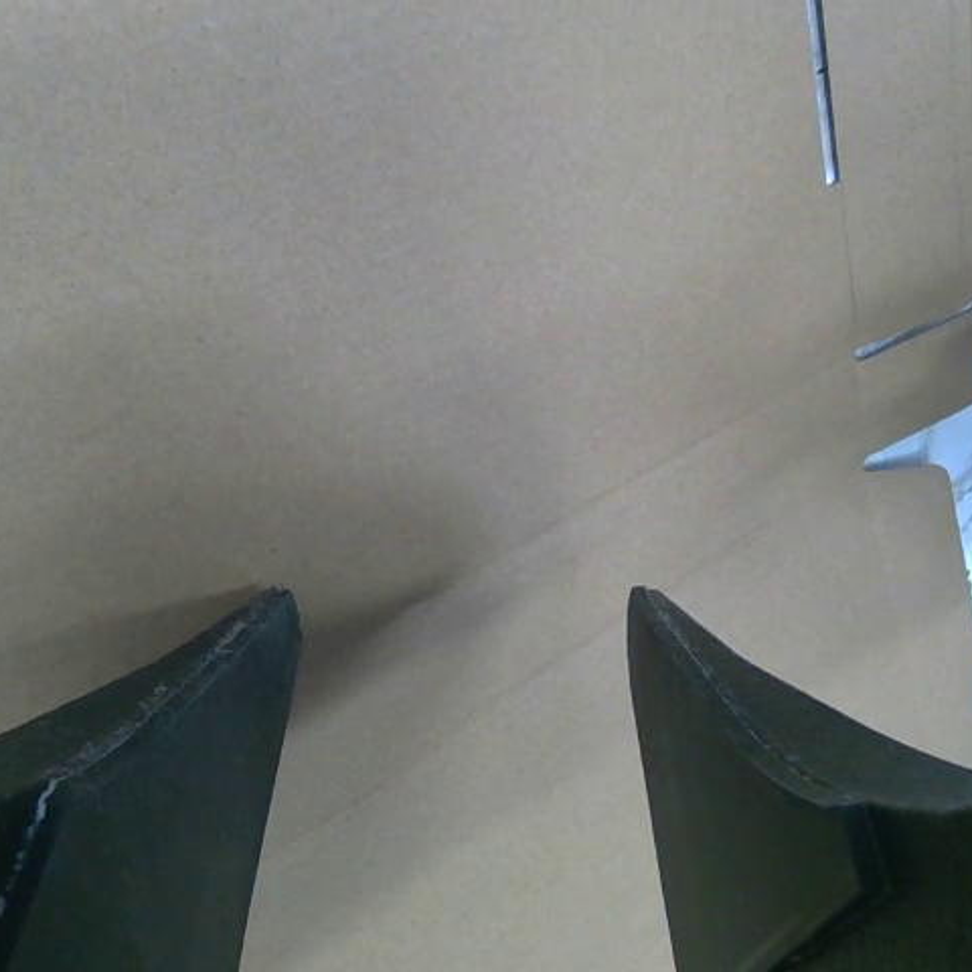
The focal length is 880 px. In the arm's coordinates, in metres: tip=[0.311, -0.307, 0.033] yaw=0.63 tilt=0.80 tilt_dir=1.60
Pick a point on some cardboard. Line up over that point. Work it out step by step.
Cardboard: at (343, 365)
Where the gripper would land: (408, 575)
Error right in the picture ~ -0.012 m
Error up in the picture ~ 0.040 m
Picture right, in the arm's axes = (cos(yaw), sin(yaw)) = (cos(0.63), sin(0.63)) = (0.808, 0.589)
Picture up, in the arm's axes = (-sin(yaw), cos(yaw)) = (-0.589, 0.808)
Move = error right * picture right + error up * picture up = -0.012 * (0.808, 0.589) + 0.040 * (-0.589, 0.808) = (-0.033, 0.025) m
Target = tip + move = (0.311, -0.307) + (-0.033, 0.025) = (0.278, -0.282) m
Length of the move = sqrt((-0.033)**2 + 0.025**2) = 0.041 m
Lined up already (within 0.02 m)? 0.041 >= 0.02, so no
